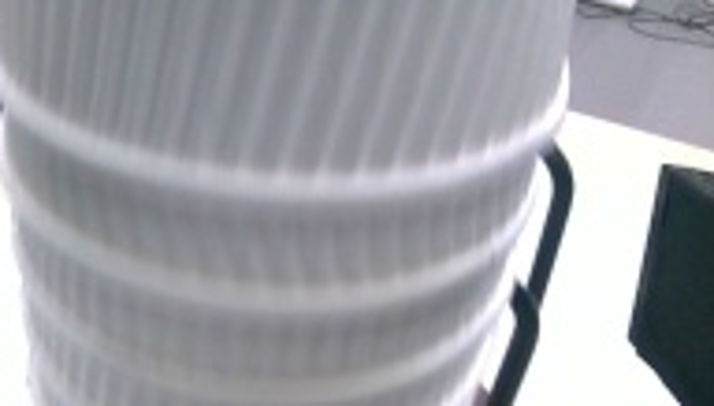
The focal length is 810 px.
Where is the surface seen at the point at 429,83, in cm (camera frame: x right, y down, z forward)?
(0.7, -1.2, 8.1)

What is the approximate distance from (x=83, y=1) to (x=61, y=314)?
43 millimetres

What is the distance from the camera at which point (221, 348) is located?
9.3 centimetres

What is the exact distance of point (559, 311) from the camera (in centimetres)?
39.5

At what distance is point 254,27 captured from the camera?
2.89 inches

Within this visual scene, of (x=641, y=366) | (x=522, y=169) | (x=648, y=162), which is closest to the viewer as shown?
(x=522, y=169)

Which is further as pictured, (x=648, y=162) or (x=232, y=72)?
(x=648, y=162)

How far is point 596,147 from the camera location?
1.758 feet

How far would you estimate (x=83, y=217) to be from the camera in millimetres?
87

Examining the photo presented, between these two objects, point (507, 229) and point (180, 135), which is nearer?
point (180, 135)

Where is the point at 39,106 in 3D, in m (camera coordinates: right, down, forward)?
(-0.034, -0.011, 0.083)

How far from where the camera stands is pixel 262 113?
0.254ft

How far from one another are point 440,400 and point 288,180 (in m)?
0.048

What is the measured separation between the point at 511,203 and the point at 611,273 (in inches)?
13.65

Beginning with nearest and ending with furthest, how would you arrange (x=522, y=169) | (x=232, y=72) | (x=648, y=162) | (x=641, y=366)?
(x=232, y=72) < (x=522, y=169) < (x=641, y=366) < (x=648, y=162)

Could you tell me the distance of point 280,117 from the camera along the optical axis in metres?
0.078

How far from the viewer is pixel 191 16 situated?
0.073 metres

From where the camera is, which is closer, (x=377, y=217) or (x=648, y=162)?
(x=377, y=217)

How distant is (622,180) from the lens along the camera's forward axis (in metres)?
0.507

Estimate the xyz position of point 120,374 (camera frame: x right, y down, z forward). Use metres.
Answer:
(-0.030, 0.022, 0.099)

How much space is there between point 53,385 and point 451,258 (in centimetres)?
5.8

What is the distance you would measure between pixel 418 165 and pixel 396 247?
1.0 centimetres
